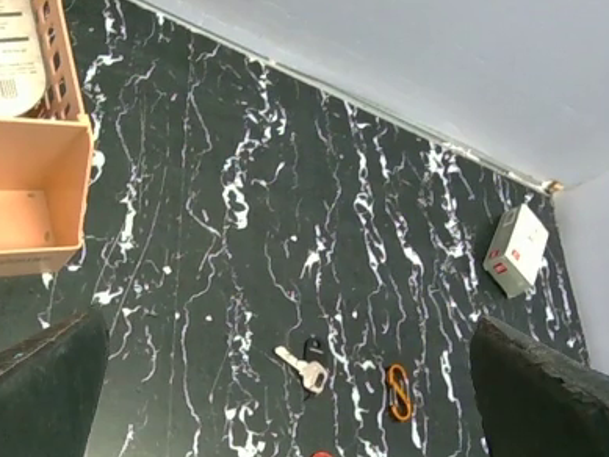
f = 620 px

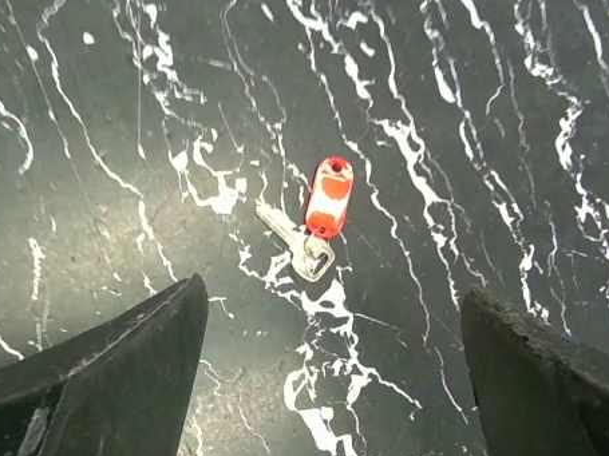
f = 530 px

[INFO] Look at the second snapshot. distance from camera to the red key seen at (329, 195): 30 cm
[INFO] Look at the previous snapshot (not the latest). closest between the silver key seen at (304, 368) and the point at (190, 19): The silver key seen at (304, 368)
